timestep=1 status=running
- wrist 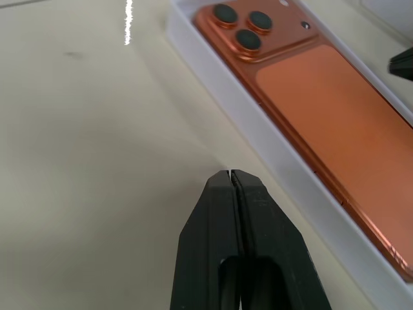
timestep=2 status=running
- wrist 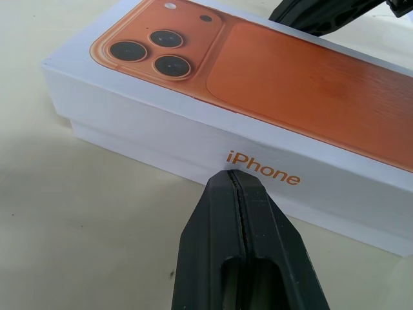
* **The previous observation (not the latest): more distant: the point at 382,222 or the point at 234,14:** the point at 234,14
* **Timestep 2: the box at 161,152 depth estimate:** 10.0 centimetres
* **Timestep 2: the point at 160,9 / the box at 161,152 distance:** 7.6 centimetres
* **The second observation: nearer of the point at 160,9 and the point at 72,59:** the point at 72,59
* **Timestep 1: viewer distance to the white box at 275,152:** 11.4 centimetres
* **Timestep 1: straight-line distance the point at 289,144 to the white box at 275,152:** 0.8 centimetres
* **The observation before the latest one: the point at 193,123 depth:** 12.1 centimetres
